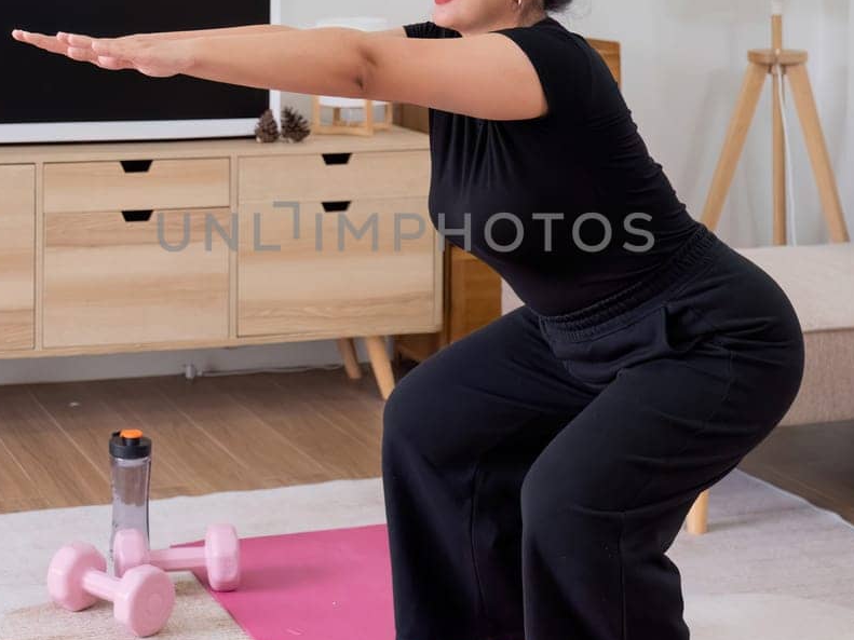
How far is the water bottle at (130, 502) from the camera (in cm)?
293.4
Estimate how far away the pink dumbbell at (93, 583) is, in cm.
279.9
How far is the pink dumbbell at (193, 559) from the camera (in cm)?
294.1
